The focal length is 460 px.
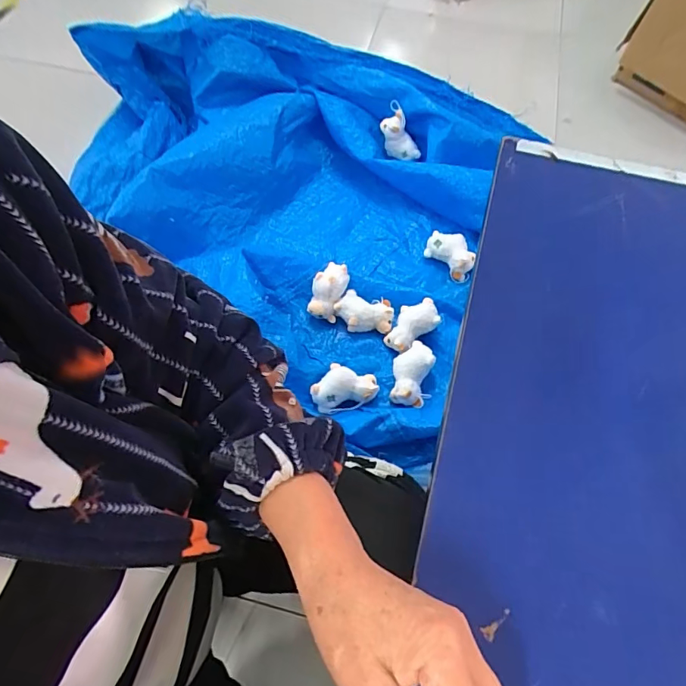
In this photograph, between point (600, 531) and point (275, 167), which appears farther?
point (275, 167)

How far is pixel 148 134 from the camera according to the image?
41.12 inches

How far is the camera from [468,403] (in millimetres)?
352

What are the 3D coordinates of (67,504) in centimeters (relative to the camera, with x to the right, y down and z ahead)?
(-12.2, 7.2, 20.2)

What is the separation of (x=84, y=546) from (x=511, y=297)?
0.36 m

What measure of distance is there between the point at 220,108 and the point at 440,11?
720 millimetres

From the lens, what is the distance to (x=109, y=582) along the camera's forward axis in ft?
0.75

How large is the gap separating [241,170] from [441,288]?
1.669 feet

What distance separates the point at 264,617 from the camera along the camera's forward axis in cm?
73.4

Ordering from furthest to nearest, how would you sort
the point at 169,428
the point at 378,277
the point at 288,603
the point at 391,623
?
the point at 378,277 → the point at 288,603 → the point at 169,428 → the point at 391,623

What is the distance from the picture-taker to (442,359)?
918 mm

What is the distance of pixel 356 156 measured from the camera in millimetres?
1083

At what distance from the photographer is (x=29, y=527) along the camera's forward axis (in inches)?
7.80

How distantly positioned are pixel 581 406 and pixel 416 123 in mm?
923

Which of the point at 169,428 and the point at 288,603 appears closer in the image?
the point at 169,428

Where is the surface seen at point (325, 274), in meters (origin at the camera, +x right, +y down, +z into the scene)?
(-0.036, -0.139, 0.927)

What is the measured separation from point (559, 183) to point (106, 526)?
0.45 m

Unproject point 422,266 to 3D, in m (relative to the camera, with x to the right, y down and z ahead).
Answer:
(0.182, -0.173, 1.038)

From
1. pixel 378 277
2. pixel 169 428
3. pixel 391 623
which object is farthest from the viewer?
pixel 378 277

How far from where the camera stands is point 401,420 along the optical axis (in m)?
0.82

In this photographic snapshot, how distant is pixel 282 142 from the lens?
1.03m

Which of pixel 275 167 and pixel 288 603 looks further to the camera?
pixel 275 167

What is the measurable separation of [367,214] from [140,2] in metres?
0.61
